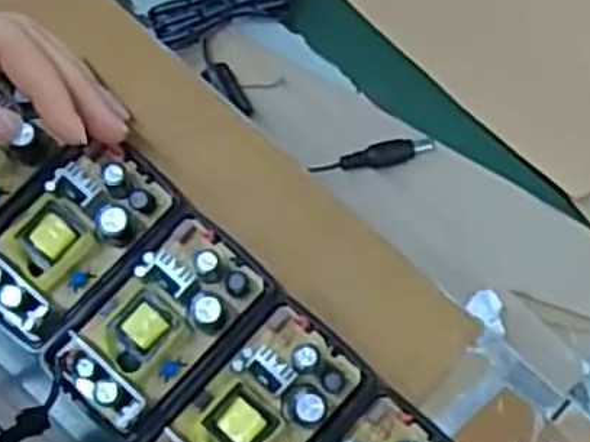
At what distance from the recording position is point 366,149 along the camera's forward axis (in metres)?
0.399

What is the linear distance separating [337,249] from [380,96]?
0.099 m

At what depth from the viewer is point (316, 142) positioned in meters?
0.399

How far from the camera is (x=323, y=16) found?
0.434 meters

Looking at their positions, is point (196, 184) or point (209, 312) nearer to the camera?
point (209, 312)

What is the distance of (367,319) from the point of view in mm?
350

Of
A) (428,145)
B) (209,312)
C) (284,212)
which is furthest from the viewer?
(428,145)

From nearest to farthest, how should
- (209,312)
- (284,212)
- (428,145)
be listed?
1. (209,312)
2. (284,212)
3. (428,145)

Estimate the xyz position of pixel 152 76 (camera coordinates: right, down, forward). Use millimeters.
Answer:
(-58, -59, 367)

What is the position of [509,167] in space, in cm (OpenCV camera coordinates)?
(9.4, -2.3, 40.3)

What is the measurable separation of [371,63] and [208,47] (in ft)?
0.253

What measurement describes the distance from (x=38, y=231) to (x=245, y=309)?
8.2 centimetres

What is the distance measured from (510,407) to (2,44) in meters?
0.223

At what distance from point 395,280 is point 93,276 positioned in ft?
0.378

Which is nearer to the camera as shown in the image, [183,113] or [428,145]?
[183,113]

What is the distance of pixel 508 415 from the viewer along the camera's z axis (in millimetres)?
338

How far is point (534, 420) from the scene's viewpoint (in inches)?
13.23

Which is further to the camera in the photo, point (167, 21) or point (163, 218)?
point (167, 21)

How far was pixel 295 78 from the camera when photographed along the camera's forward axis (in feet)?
1.364

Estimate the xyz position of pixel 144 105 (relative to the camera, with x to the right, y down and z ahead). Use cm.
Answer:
(-6.1, -4.7, 36.4)

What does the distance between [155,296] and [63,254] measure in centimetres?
3.7

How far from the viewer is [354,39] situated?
43.2 cm

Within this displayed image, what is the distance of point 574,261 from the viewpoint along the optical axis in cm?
39.3
